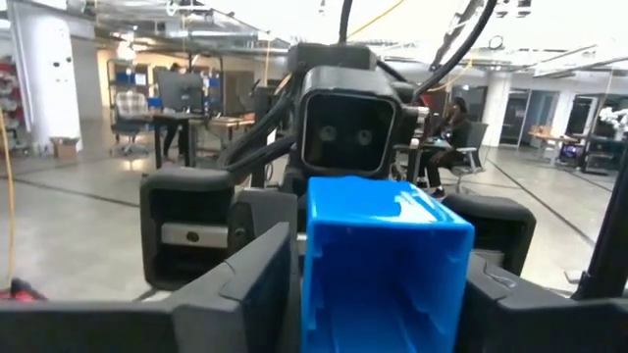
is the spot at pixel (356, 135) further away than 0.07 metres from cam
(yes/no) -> yes
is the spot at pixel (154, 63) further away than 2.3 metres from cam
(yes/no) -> yes
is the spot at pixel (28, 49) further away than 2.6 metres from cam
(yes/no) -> yes
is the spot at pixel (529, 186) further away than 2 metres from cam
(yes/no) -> yes
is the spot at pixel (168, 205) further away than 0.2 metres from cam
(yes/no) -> no
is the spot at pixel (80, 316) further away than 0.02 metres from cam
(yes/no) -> yes
